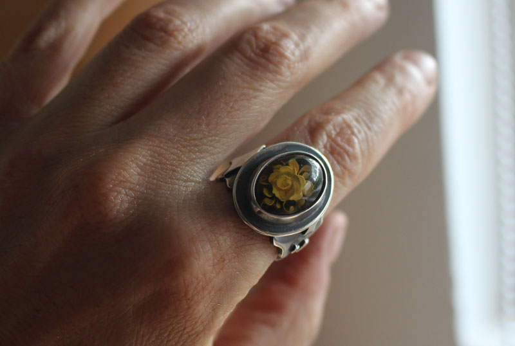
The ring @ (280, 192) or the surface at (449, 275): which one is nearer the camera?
The ring @ (280, 192).
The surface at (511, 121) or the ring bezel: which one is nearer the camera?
The ring bezel.
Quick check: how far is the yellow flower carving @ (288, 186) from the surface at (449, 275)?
8.7 cm.
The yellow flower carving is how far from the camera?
14.8 cm.
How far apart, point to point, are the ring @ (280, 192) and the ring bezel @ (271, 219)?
0.6 cm.
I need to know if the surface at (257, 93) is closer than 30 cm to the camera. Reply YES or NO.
YES.
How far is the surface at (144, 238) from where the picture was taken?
15.1 cm.
